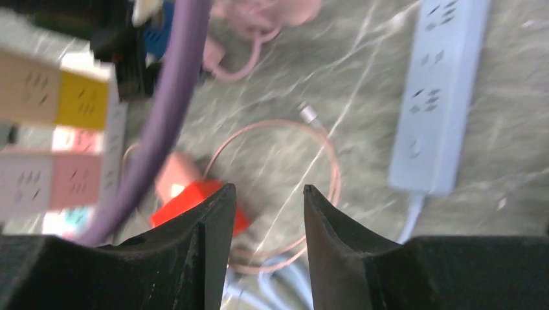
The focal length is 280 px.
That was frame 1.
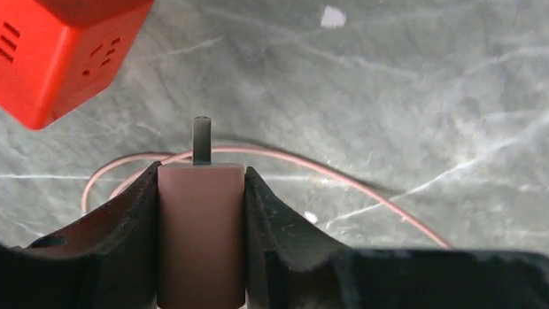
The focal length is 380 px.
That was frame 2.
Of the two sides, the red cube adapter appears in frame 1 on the left.
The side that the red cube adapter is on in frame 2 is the left.
